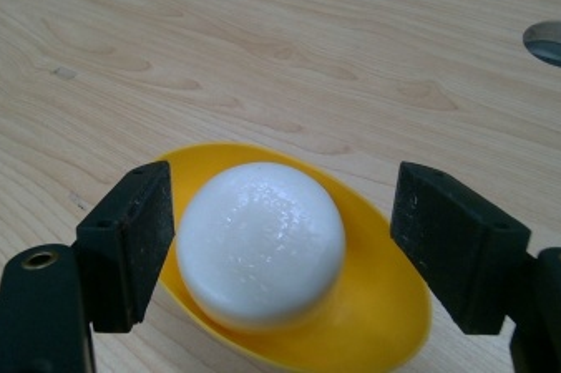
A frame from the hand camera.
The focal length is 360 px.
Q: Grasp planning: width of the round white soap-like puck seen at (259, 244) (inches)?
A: 2.4in.
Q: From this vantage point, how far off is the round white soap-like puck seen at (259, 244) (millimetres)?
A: 130mm.
